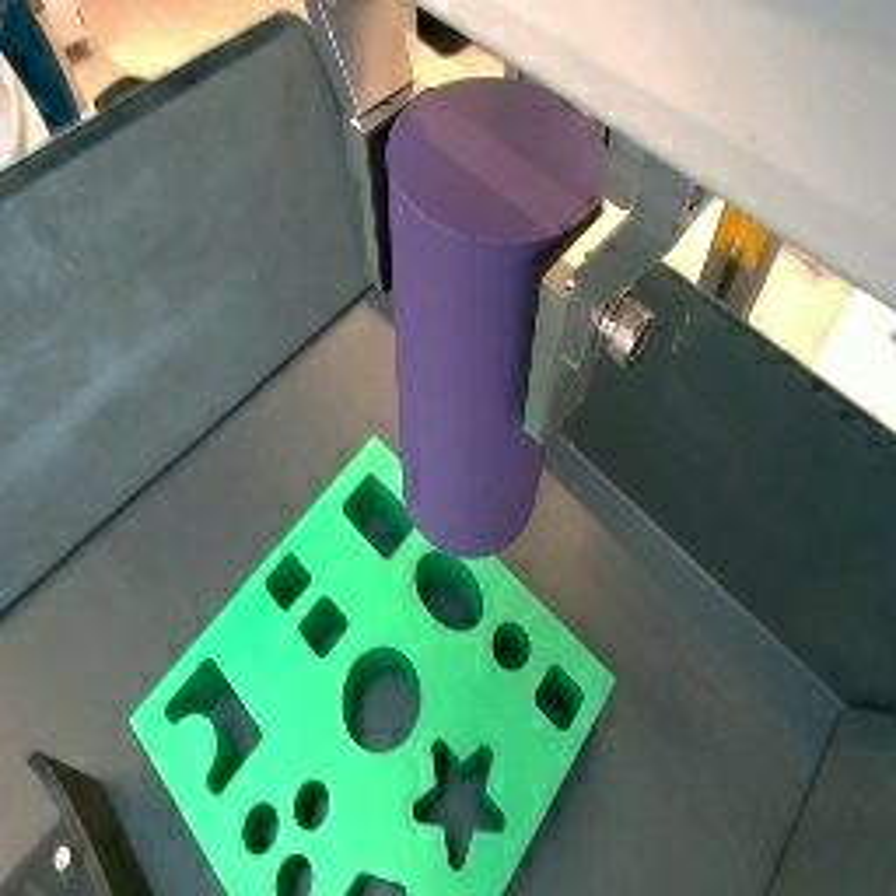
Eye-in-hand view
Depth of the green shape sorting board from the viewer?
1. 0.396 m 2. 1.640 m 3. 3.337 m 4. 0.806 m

1

